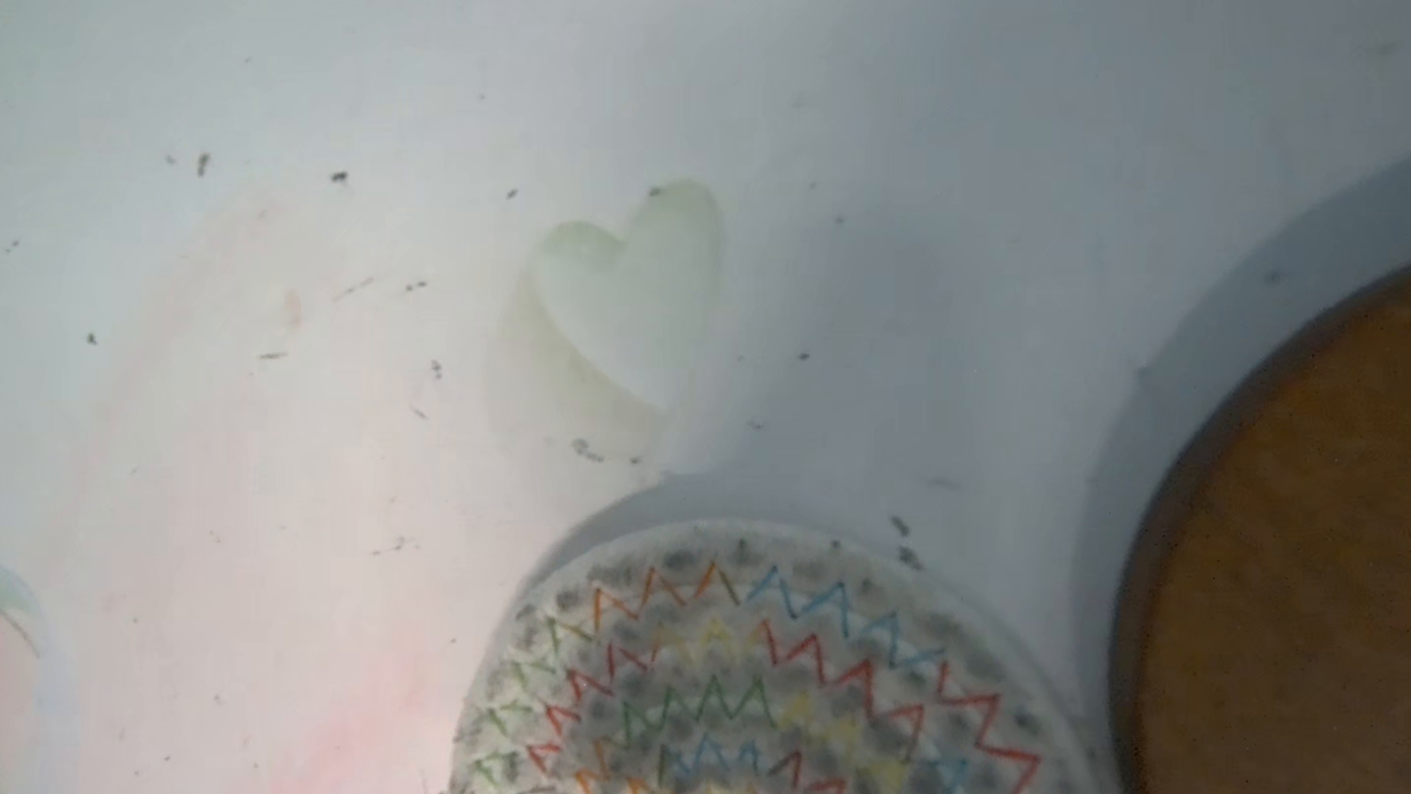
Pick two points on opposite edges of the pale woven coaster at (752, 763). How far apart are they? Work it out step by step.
True size ≈ 10.7 cm
Edge pixels: (450, 781), (1093, 781)
Apparent size = 1093 - 450 = 643 px
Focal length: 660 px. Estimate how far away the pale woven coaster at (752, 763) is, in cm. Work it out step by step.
Distance from the camera = focal length · true size / apparent size = 660 · 10.7 / 643 = 11.0 cm
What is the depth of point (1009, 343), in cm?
9.4
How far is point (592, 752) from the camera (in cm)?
11.6
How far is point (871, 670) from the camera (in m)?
0.098
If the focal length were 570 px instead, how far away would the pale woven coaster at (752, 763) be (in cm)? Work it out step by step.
Distance from the camera = focal length · true size / apparent size = 570 · 10.7 / 643 = 9.5 cm
